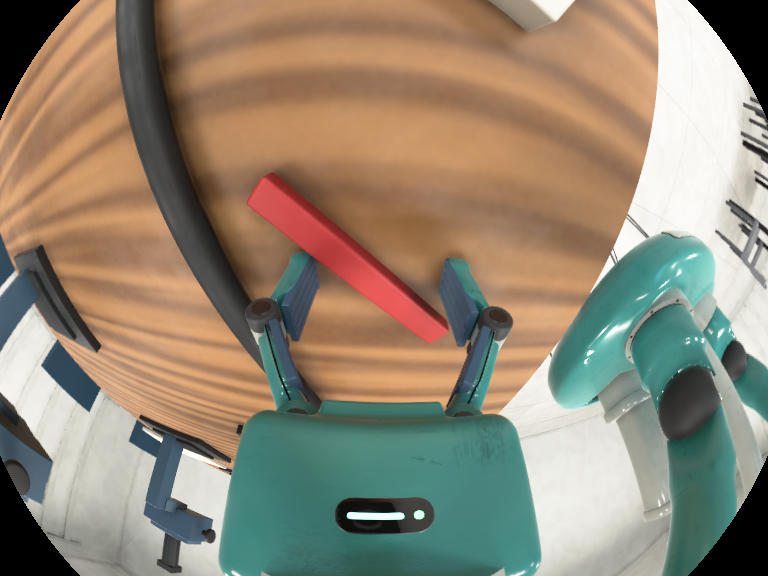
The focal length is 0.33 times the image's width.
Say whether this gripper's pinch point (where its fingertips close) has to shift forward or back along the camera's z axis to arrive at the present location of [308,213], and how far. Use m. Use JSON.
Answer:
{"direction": "back", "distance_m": 0.028}

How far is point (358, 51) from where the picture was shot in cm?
7.2

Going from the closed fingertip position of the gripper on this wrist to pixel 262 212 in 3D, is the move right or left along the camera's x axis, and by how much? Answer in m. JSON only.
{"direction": "left", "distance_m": 0.055}

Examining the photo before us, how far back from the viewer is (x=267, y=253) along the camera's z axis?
0.13 m

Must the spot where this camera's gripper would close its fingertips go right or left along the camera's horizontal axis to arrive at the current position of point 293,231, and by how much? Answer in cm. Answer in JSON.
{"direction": "left", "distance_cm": 4.1}

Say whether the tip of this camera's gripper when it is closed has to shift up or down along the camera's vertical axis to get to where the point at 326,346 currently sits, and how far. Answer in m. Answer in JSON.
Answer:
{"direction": "down", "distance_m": 0.049}

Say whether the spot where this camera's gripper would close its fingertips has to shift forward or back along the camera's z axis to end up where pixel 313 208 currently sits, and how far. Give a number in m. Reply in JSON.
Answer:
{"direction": "back", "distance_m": 0.023}

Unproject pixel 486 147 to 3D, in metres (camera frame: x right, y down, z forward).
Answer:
(0.048, -0.066, 0.099)

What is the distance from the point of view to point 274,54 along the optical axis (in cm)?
6.9

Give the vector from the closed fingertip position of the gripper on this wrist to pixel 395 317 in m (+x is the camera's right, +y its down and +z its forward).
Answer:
(0.009, 0.022, 0.012)

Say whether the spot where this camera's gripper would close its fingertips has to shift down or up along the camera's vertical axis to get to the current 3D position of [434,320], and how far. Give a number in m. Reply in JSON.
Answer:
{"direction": "down", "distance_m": 0.024}

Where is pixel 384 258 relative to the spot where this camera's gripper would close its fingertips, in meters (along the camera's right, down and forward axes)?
(0.002, -0.012, 0.001)

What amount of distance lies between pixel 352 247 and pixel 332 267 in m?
0.01

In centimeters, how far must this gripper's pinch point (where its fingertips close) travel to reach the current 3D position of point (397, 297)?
1.4

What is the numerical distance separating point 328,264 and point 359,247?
0.02 m

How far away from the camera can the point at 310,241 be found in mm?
117

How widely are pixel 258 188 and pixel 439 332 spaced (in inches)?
5.20

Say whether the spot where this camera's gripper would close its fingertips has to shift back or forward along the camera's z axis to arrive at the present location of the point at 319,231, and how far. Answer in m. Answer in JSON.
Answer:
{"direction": "back", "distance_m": 0.023}

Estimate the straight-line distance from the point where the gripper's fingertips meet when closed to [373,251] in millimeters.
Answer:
16

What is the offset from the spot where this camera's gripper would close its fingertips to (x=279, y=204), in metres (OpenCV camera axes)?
(-0.045, -0.034, -0.032)
